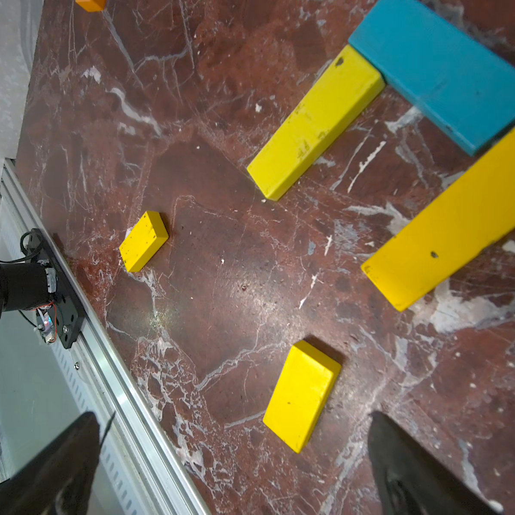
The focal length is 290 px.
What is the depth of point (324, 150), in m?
0.187
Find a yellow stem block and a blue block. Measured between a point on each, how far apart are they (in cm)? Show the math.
Yellow stem block: pixel (147, 237), depth ≈ 28.1 cm
Blue block: pixel (465, 88), depth ≈ 13.4 cm
Difference in the image plane ≈ 19.6 cm
Depth difference = 28.1 - 13.4 = 14.7 cm
Total distance = √(difference in the image plane² + depth difference²) = √(19.6² + 14.7²) = 24.5 cm
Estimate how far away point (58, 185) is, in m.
0.440
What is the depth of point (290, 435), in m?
0.192
